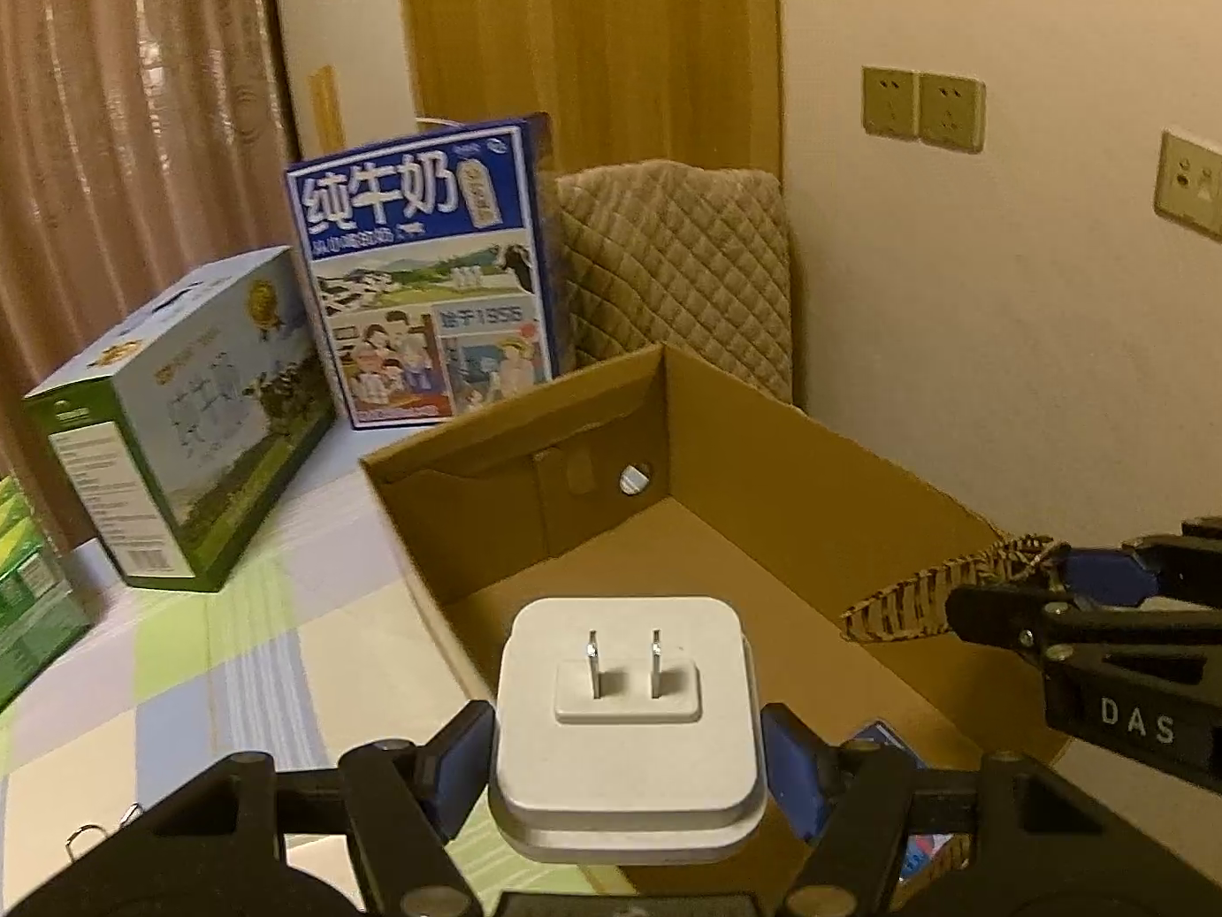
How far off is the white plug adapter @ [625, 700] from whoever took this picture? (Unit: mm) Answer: It's 134 millimeters away.
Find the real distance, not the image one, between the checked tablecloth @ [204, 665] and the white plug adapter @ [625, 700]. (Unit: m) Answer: About 0.418 meters, straight-line.
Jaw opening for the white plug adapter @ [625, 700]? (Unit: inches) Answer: 2.2 inches or so.
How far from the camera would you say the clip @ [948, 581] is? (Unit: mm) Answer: 196 millimeters.
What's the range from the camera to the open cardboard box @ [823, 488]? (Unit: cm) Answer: It's 35.6 centimeters away.
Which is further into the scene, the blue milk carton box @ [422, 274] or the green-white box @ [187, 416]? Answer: The blue milk carton box is further away.
